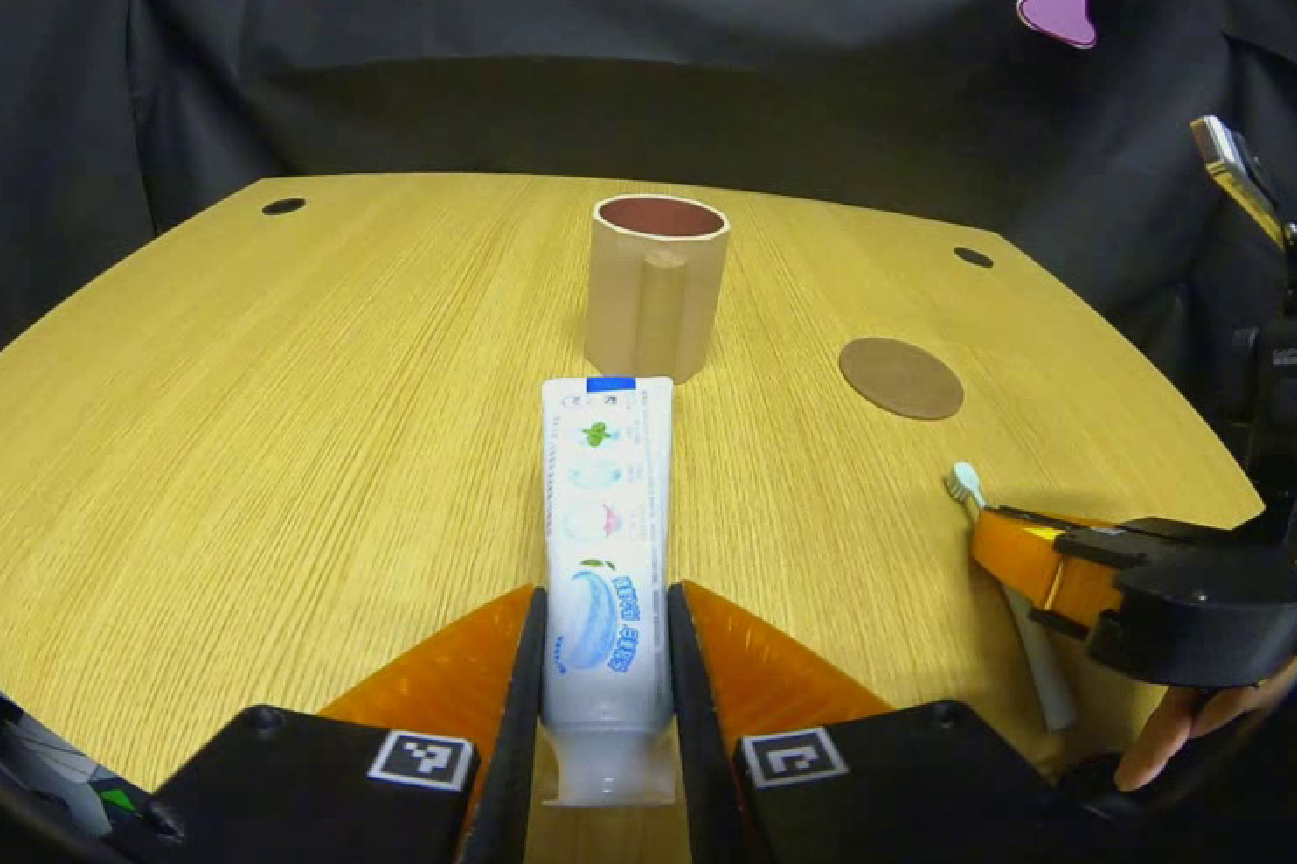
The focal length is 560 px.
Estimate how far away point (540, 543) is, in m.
0.225
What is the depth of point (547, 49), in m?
0.546
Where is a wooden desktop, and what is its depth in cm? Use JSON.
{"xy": [249, 429], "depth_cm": 26.1}
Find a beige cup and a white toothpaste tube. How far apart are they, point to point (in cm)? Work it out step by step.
Beige cup: at (656, 284), depth ≈ 26.4 cm
White toothpaste tube: at (605, 497), depth ≈ 14.4 cm
Difference across the image ≈ 8.8 cm
Depth difference = 26.4 - 14.4 = 12.0 cm
Distance = √(difference across the image² + depth difference²) = √(8.8² + 12.0²) = 14.9 cm
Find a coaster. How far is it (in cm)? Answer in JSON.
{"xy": [901, 376], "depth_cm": 34.3}
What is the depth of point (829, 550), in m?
0.228
